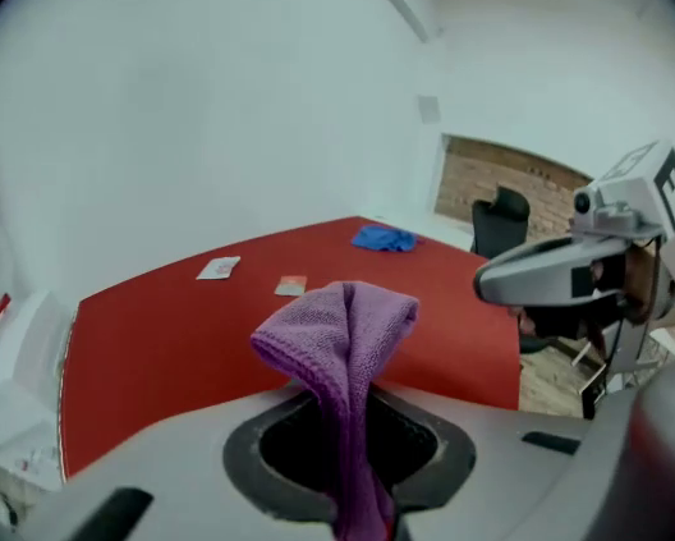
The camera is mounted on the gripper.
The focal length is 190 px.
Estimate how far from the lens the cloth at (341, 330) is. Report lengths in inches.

Looks like 3.9 in.

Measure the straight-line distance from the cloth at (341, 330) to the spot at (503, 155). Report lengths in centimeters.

roughly 205.0 cm

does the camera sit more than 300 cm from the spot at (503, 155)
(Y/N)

N

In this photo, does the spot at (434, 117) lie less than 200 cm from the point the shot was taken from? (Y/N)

Y

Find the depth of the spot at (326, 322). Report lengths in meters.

0.100 m from the camera.

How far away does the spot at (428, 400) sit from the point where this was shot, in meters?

Estimated at 0.068 m.

